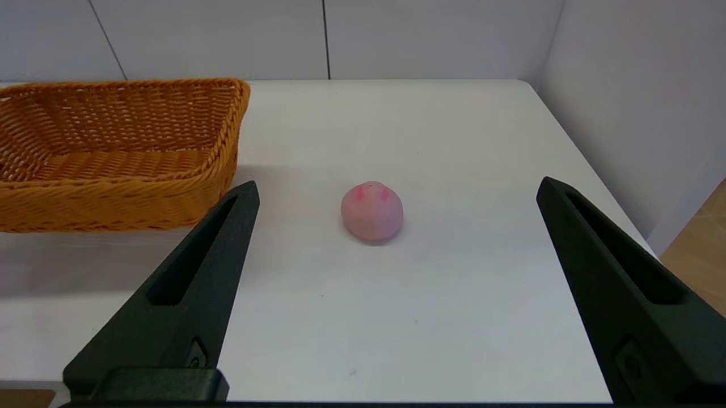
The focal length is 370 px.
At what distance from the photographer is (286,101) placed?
0.623 meters

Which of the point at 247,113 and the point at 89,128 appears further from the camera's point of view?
the point at 247,113

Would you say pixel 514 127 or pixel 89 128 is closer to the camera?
pixel 89 128

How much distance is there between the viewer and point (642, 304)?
0.074 metres

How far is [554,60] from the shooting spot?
623mm

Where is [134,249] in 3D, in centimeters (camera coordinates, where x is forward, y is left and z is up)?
(36.6, 23.1, -4.3)

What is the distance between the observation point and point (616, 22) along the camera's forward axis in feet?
1.502

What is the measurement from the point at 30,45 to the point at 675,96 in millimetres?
973

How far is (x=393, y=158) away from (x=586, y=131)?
0.285m

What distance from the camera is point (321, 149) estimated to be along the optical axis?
0.501m

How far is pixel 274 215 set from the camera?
15.69 inches

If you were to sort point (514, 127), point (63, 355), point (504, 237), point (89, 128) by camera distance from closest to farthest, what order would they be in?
point (63, 355) < point (504, 237) < point (89, 128) < point (514, 127)

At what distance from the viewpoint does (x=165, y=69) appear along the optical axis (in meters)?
0.681

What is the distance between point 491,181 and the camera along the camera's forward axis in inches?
17.20

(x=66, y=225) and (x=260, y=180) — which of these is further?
(x=260, y=180)

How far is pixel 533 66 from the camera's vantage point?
661mm

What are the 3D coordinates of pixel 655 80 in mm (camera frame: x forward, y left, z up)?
(387, -312, 134)

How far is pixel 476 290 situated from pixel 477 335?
44mm

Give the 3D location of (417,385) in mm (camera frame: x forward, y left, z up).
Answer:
(257, -38, -127)

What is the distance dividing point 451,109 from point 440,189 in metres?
0.215

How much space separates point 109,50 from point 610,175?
835mm

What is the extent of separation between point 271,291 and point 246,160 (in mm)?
223

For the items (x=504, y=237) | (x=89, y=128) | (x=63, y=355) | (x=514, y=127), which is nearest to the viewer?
(x=63, y=355)
